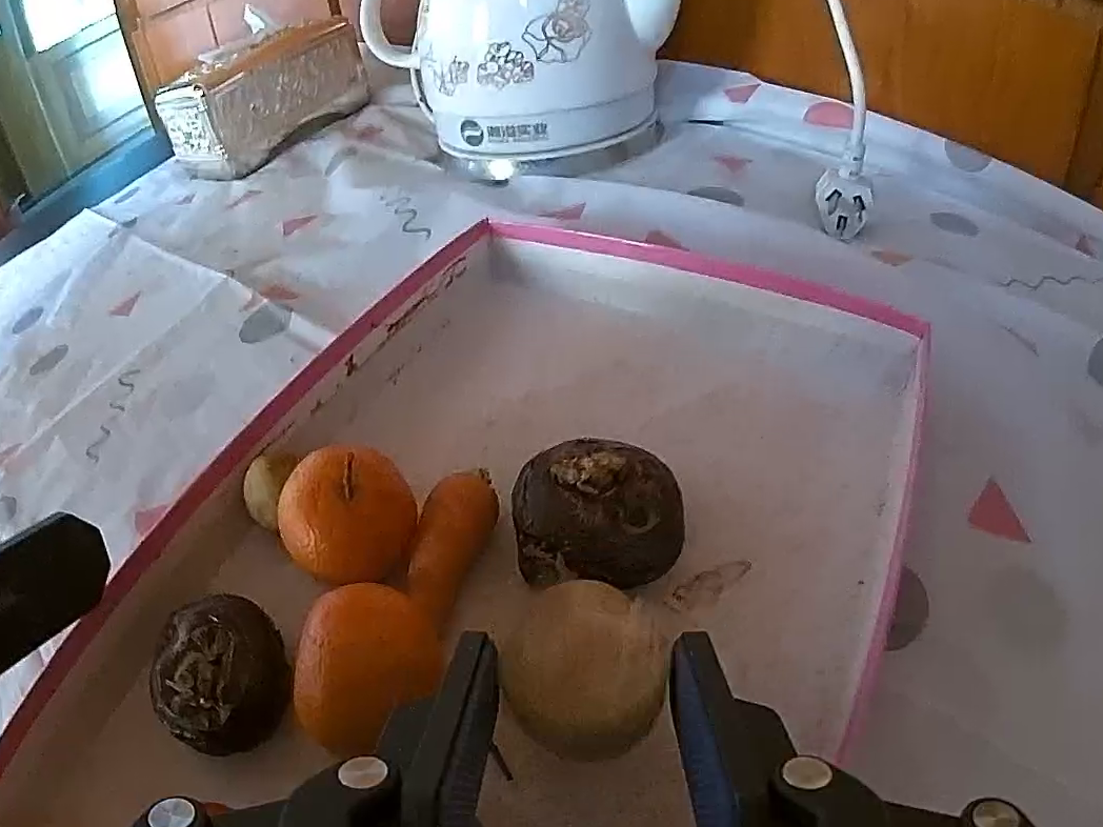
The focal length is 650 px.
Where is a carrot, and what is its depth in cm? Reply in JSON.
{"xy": [449, 542], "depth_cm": 17.0}
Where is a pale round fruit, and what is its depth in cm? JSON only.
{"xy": [588, 669], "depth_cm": 10.0}
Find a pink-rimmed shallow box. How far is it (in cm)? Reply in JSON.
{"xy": [904, 481], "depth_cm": 15.9}
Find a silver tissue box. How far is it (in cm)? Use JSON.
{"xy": [261, 94], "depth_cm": 42.2}
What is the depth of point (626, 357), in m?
0.24
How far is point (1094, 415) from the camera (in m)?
0.21
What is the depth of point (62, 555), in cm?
8.7
